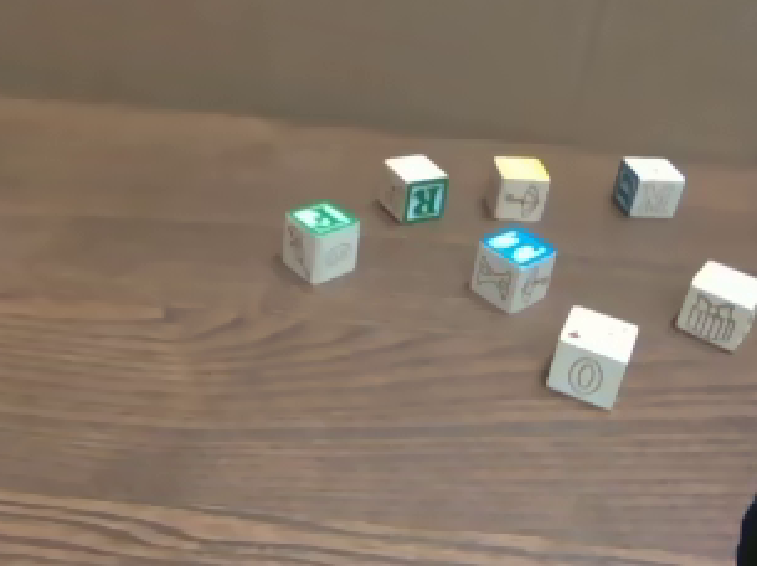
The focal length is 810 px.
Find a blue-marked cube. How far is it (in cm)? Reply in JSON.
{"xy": [512, 276], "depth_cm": 41.1}
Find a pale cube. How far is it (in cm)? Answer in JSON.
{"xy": [323, 227], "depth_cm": 42.4}
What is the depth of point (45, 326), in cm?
38.6
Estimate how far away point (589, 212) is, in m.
0.526
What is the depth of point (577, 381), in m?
0.363
